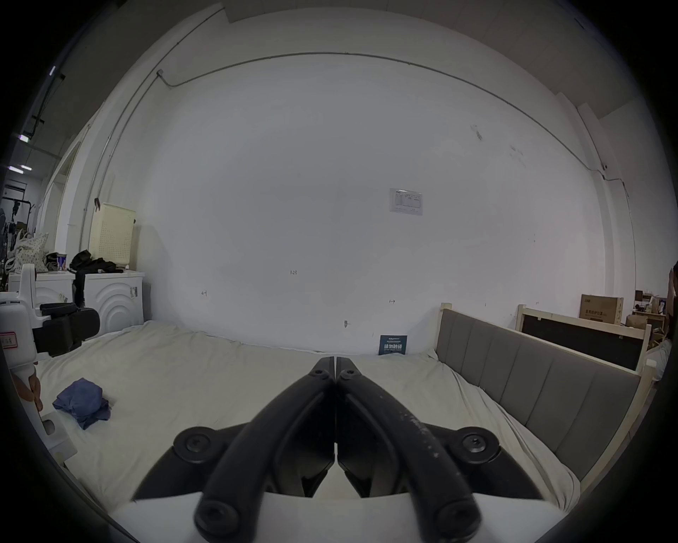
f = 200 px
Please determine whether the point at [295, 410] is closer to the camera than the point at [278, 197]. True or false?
true
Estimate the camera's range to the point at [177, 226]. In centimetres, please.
approximately 118 cm
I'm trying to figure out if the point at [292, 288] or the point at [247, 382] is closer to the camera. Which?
the point at [247, 382]
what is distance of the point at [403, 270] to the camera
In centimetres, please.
approximately 119 cm
